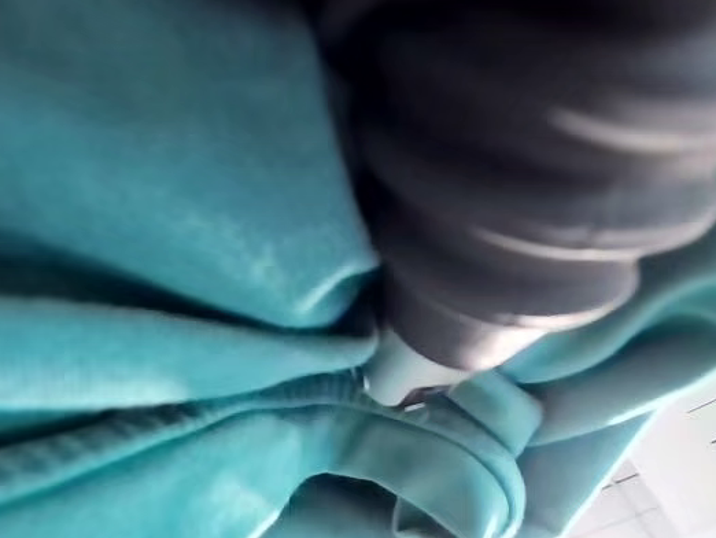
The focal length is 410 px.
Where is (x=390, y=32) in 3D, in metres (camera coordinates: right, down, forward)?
(0.004, -0.031, 0.057)

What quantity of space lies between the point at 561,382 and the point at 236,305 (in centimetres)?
7.8

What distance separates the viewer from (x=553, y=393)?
0.101 metres

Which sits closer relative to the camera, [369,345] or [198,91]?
[198,91]

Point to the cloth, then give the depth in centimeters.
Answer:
(96, 234), 6.2 centimeters

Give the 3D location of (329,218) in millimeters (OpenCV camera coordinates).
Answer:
(-5, -8, 68)

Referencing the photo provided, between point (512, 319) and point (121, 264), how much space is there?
0.208 ft

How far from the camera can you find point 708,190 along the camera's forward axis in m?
0.060

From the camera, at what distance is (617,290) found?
0.212 ft

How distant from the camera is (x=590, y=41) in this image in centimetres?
4.8

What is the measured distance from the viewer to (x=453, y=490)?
9.8cm

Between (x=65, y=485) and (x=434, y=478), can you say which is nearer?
(x=65, y=485)

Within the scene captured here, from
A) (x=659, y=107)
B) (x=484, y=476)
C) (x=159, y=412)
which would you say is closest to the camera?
(x=659, y=107)

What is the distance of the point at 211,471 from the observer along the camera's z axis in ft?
0.280

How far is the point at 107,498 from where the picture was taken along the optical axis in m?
0.068

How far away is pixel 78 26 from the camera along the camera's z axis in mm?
53
